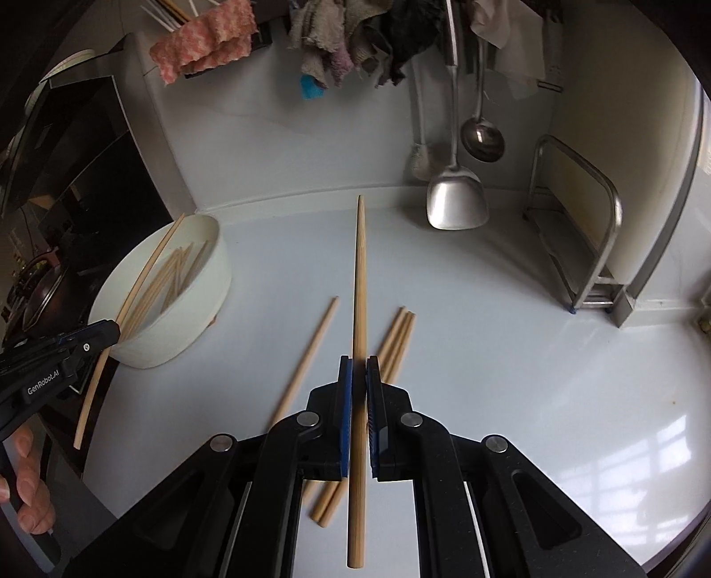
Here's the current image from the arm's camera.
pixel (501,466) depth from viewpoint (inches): 2.1
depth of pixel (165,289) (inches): 14.6
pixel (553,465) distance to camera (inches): 6.6
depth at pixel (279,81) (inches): 12.2
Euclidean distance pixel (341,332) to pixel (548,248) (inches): 12.1
